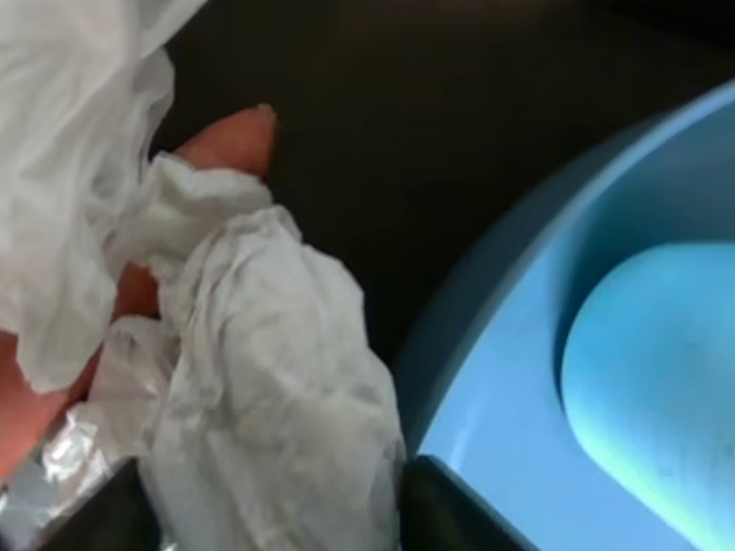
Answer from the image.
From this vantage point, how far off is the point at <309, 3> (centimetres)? It's roughly 13.3 centimetres from the lens.
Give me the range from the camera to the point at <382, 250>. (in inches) I'd say 5.9 inches.
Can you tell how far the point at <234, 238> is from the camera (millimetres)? Somewhere near 91 millimetres.
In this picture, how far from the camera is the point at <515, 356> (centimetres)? It's roughly 16.2 centimetres from the lens.
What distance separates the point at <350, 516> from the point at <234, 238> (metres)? Estimated: 0.039 metres.
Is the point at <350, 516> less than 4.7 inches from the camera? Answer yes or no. yes
